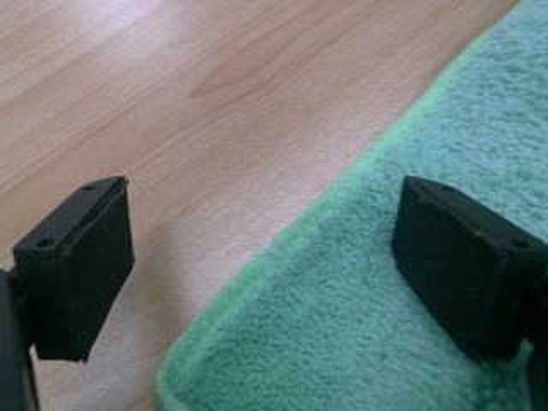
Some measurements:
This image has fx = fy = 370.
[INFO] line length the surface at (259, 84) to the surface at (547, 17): 9.2 centimetres
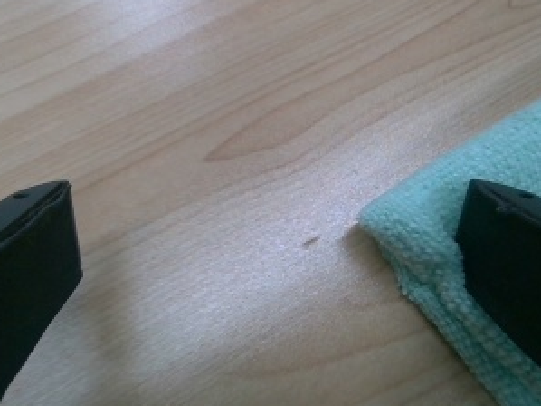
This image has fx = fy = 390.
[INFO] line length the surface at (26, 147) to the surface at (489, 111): 14.4 centimetres
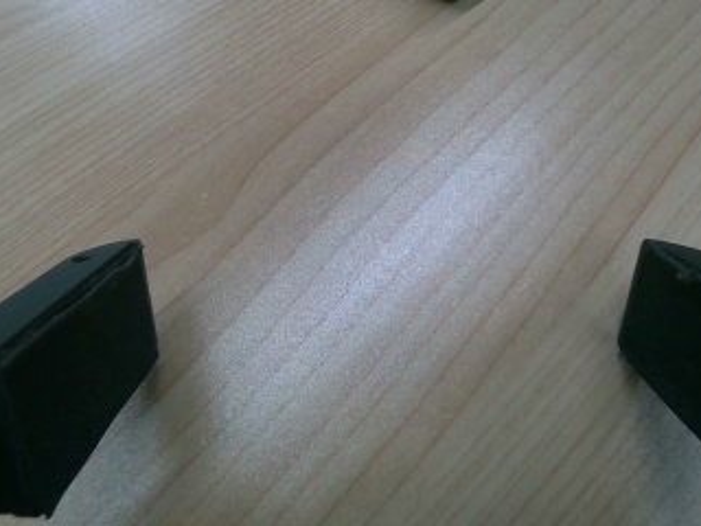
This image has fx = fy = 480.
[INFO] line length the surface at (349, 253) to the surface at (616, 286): 5.8 centimetres
